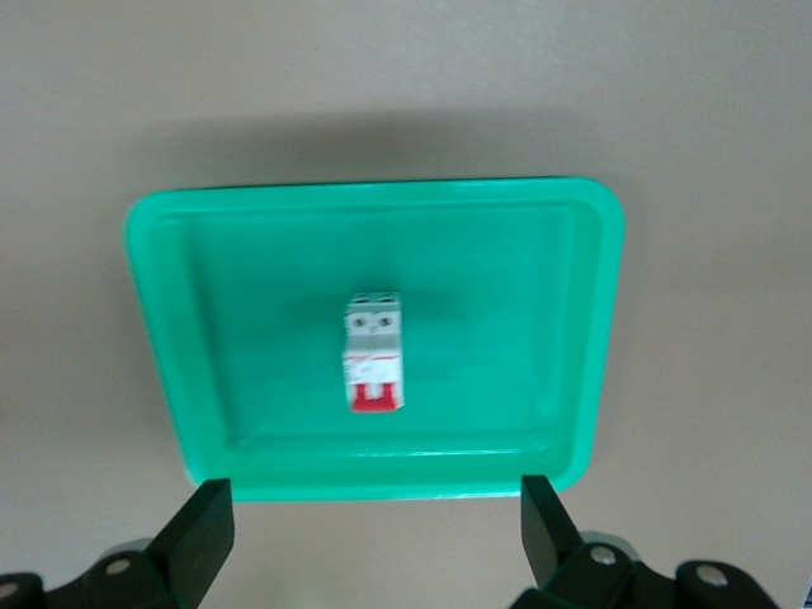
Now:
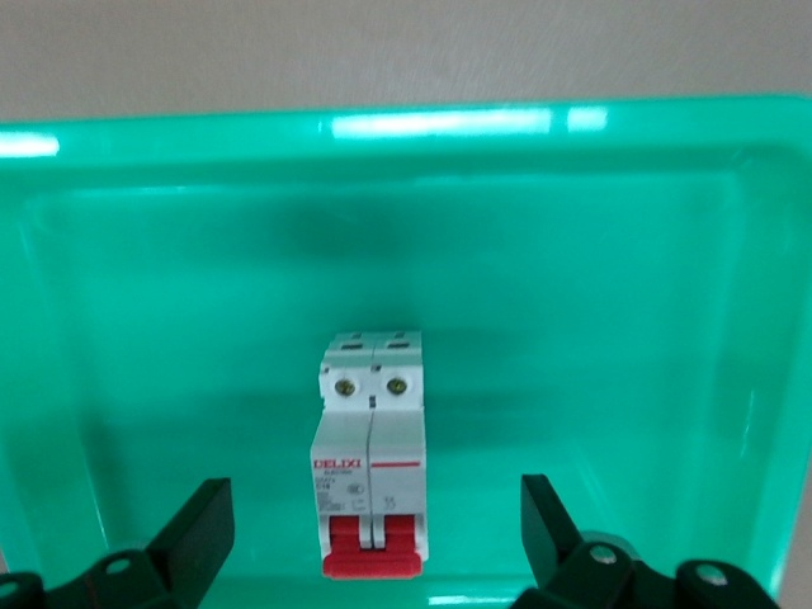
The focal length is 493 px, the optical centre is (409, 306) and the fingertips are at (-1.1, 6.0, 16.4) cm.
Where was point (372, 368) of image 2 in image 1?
[372, 312]
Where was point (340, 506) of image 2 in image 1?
[357, 379]
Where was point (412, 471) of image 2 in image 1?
[394, 361]
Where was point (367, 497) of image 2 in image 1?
[371, 374]
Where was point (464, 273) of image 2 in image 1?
[423, 261]
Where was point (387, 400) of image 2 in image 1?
[380, 328]
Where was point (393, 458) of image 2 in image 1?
[384, 355]
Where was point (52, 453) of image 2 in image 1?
[192, 361]
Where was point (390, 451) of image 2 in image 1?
[382, 351]
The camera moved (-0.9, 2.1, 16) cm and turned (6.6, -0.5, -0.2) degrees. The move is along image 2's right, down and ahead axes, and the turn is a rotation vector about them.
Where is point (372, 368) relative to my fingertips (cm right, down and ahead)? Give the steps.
Match in image 1: (372, 312)
Lens distortion: small
With the camera's turn undone = (372, 312) rotated by (-6.6, 0.5, 0.2) degrees = (376, 369)
Disparity in x = 376 - 372 = 4 px, too small to triangulate
Depth ≈ 16.7 cm
Right of the camera = (x - centre x) × depth / focal length = (372 - 409) × 16.7 / 493 = -1.3 cm
Down from the camera = (y - centre y) × depth / focal length = (368 - 306) × 16.7 / 493 = 2.1 cm
Offset = (right, down, depth) - fingertips = (-1.3, 2.1, 16.7) - (-1.1, 6.0, 16.4) = (-0.2, -3.9, 0.3) cm
Between the fingers? no
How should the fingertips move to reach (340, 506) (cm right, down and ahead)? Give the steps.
Match in image 1: (357, 379)
Lens distortion: small
With the camera's turn undone = (357, 379) rotated by (-6.6, 0.5, 0.2) degrees = (360, 438)
Disparity in y = 438 - 506 = -68 px
Pixels from centre = 438 - 306 = 132 px
Depth = (focal length × move down - pixels from centre × move ahead) / disparity = (493 × 2.1 - 132 × 16) / (-68) = (1035.3 - 2112) / (-68) = -1076.7 / (-68) = 15.8 cm
Right of the camera = (x - centre x) × depth / focal length = (340 - 409) × 15.8 / 493 = -2.2 cm
Down from the camera = (y - centre y) × depth / focal length = (506 - 306) × 15.8 / 493 = 6.4 cm
Offset = (right, down, depth) - fingertips = (-2.2, 6.4, 15.8) - (-1.1, 6.0, 16.4) = (-1.1, 0.4, -0.6) cm
Between the fingers? yes
